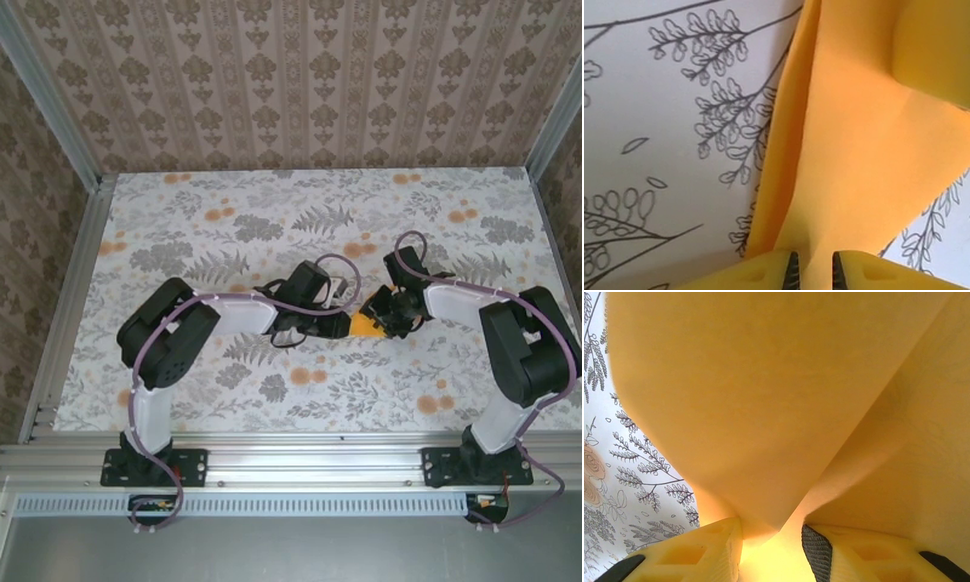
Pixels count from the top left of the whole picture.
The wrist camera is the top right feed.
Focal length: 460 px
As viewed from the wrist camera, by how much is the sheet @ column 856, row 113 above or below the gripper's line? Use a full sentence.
The vertical component of the sheet @ column 856, row 113's offset from the gripper axis, in the wrist image, is 24mm up.
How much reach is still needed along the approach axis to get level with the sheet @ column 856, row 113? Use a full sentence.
The approach depth from the fingertips to the sheet @ column 856, row 113 is about 23mm.
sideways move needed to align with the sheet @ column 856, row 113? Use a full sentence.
Centering the tool tip on the sheet @ column 856, row 113 calls for a sideways translation of 9mm right.
